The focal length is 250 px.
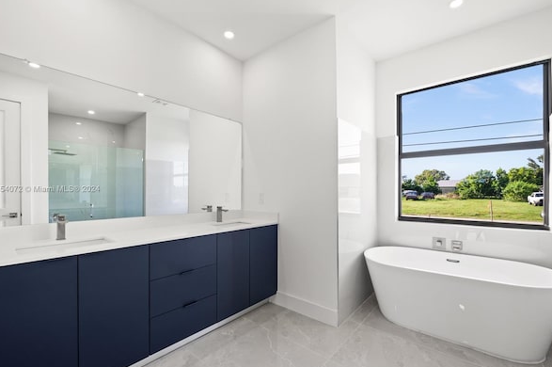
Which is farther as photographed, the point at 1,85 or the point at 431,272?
the point at 431,272

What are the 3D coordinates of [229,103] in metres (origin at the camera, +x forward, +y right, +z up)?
(2.89, -0.52, 0.92)

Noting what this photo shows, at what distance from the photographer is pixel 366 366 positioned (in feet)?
5.45

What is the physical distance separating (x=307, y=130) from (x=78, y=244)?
2.05m

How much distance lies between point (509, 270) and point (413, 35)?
7.82 ft

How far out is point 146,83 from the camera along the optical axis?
2.19m

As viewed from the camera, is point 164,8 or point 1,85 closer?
point 1,85

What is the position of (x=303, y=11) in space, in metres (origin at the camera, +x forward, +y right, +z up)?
(2.23, 0.24, 1.50)

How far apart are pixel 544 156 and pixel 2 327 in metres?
3.95

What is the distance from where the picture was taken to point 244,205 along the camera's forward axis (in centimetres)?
295

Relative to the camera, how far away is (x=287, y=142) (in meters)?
2.59

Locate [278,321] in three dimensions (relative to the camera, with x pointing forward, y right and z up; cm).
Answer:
(227, 3, -127)

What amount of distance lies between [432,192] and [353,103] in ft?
4.57

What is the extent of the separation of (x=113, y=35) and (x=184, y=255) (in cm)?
180

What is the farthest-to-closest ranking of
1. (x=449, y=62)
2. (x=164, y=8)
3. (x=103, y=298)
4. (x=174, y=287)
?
(x=449, y=62)
(x=164, y=8)
(x=174, y=287)
(x=103, y=298)

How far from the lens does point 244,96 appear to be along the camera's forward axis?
9.87 feet

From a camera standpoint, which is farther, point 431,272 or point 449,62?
point 449,62

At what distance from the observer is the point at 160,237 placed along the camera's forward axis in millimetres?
1759

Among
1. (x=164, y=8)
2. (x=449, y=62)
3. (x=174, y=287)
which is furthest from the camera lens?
(x=449, y=62)

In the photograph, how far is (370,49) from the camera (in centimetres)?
279

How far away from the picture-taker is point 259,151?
283cm

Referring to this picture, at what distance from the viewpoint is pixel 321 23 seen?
7.78 ft

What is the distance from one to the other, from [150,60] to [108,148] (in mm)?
855
